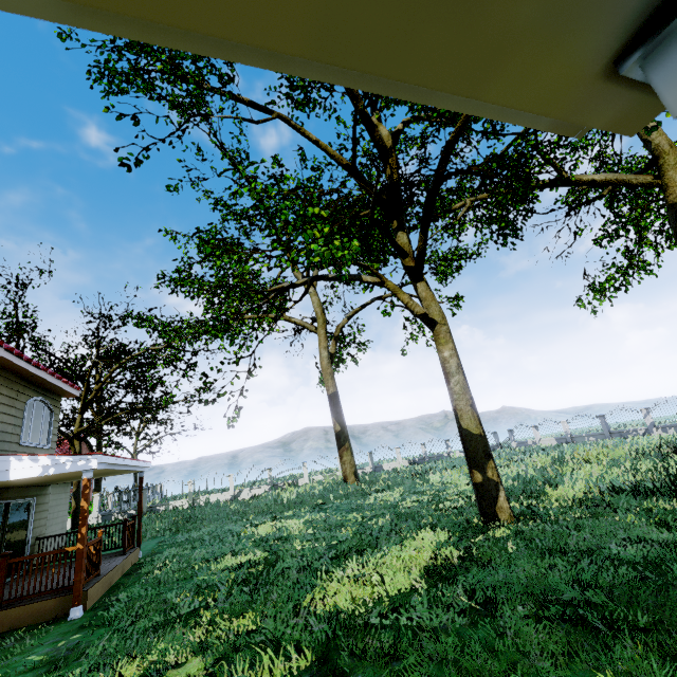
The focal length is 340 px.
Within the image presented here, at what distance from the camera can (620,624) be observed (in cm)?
386

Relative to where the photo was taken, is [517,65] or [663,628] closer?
[517,65]

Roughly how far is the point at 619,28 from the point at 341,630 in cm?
608

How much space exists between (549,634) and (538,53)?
18.3 feet

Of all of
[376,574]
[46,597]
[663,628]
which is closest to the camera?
[663,628]

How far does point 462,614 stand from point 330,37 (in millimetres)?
5762

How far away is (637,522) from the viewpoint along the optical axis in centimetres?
731

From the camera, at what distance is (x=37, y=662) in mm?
5262

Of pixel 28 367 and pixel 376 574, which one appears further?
pixel 28 367

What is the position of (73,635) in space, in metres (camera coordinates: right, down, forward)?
(-4.78, 5.35, 6.10)

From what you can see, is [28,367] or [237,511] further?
[237,511]

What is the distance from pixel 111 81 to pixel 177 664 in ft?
58.0

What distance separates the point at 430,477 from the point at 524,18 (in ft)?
76.0

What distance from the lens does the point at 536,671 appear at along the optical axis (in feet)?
11.1

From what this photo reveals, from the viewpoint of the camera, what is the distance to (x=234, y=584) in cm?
721

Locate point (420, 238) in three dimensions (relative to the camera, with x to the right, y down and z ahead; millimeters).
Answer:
(2789, -3401, 11516)

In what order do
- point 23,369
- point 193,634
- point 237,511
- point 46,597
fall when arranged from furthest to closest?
point 237,511, point 23,369, point 46,597, point 193,634

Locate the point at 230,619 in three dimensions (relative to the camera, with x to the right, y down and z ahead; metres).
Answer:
(-1.77, 4.59, 5.54)

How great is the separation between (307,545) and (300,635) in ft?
16.4

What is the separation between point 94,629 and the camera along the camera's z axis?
19.7ft

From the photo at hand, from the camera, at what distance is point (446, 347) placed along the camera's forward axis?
10797 mm

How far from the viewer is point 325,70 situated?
66 cm

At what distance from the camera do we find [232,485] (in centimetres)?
2844
